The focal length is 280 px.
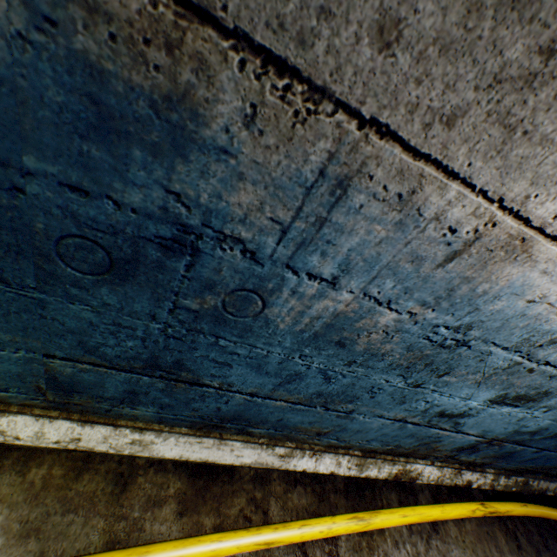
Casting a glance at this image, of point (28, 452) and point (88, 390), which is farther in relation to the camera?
point (28, 452)

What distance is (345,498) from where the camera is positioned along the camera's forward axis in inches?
63.7

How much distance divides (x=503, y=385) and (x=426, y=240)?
927mm

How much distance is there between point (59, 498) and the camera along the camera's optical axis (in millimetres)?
1105

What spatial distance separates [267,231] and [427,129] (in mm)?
334

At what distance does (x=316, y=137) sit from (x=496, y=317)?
760mm

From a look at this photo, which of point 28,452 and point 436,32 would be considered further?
point 28,452

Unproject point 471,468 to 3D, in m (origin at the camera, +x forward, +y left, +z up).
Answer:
(1.99, -1.38, -1.36)

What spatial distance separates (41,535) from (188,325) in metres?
1.04

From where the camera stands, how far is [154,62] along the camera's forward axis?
15.4 inches

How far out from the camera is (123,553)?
3.44 feet

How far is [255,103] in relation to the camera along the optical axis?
16.9 inches

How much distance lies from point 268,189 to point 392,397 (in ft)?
3.46

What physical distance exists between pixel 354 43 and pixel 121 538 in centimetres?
171

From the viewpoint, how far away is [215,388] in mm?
1062

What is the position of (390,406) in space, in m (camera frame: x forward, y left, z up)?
(1.24, -0.50, -0.57)

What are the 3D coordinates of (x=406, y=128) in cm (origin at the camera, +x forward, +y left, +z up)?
(46, -21, 25)

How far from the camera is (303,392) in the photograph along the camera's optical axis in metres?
1.11

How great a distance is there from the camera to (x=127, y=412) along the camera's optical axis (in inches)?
46.5

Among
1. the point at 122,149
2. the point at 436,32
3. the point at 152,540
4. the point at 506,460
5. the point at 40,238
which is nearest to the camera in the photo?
the point at 436,32

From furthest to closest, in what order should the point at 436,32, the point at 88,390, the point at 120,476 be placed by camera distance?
the point at 120,476, the point at 88,390, the point at 436,32

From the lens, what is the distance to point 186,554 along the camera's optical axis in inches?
44.1

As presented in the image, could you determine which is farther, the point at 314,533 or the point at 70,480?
the point at 314,533
